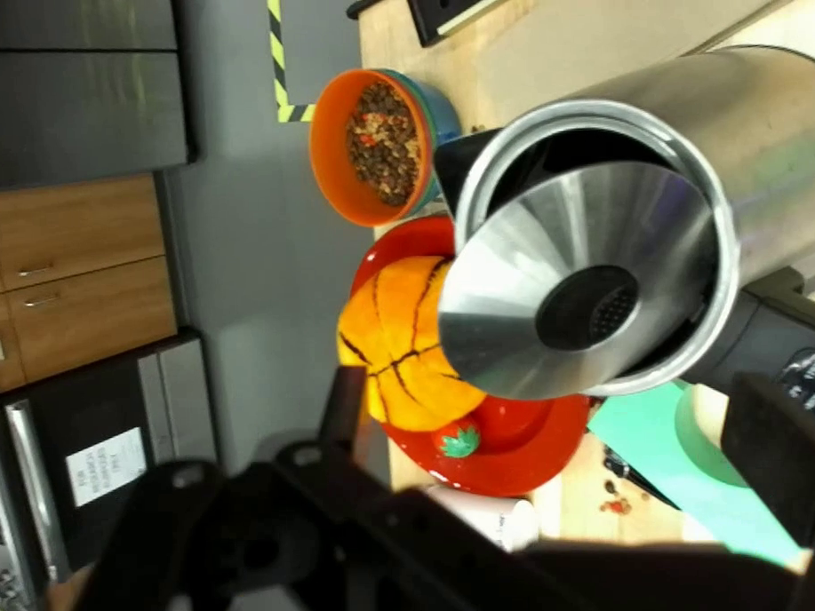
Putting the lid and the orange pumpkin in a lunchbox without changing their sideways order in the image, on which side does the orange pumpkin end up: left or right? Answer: left
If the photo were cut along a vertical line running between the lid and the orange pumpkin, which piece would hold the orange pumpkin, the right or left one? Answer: left
